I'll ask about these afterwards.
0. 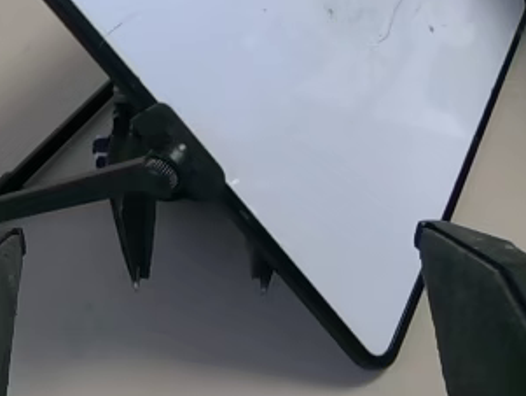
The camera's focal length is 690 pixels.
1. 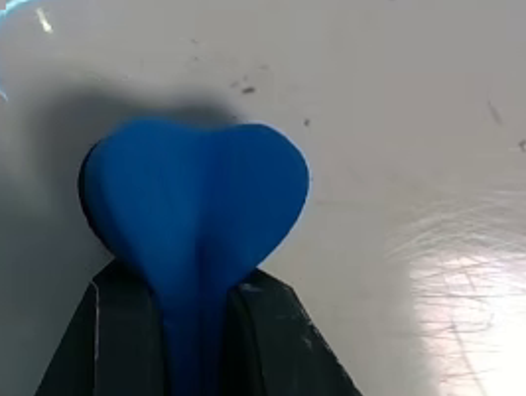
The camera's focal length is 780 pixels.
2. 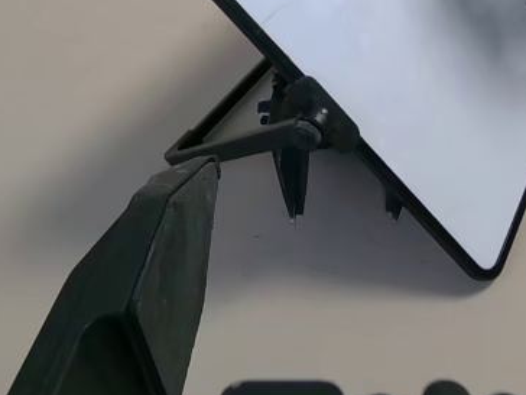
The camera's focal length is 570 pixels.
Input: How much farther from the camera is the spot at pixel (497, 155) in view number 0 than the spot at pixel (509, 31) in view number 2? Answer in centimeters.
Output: 4.9 cm
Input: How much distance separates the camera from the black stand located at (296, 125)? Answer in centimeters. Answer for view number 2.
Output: 21.0 cm
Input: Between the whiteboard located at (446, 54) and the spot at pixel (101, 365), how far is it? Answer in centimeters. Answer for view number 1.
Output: 7.9 cm
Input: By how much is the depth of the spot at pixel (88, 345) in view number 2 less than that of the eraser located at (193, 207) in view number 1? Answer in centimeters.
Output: 3.3 cm
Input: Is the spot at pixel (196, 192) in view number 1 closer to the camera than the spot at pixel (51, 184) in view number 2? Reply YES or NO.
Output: YES
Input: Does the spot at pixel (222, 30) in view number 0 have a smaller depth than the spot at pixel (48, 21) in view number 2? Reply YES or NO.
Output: YES
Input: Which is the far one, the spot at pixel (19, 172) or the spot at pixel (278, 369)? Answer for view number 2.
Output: the spot at pixel (19, 172)
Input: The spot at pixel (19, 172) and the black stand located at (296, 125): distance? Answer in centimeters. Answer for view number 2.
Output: 15.4 cm
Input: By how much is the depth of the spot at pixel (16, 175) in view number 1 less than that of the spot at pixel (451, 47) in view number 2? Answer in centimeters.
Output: 13.3 cm
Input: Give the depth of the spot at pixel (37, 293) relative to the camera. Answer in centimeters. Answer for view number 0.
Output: 24.2 cm
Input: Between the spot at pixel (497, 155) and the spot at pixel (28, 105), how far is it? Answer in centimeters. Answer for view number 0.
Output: 22.0 cm
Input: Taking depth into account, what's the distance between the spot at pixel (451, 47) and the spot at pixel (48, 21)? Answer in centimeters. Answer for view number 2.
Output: 25.6 cm
